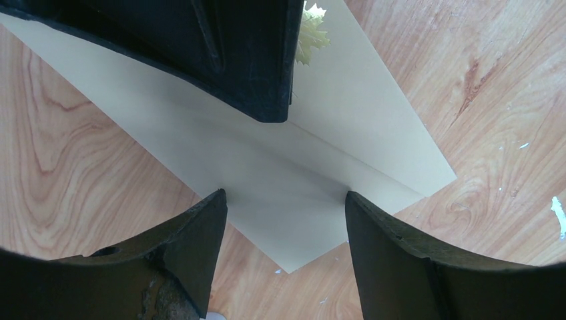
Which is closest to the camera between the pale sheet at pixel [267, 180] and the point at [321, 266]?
The pale sheet at pixel [267, 180]
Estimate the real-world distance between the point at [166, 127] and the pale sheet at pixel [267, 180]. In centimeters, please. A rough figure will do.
About 5 centimeters
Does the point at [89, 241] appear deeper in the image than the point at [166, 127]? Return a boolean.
True
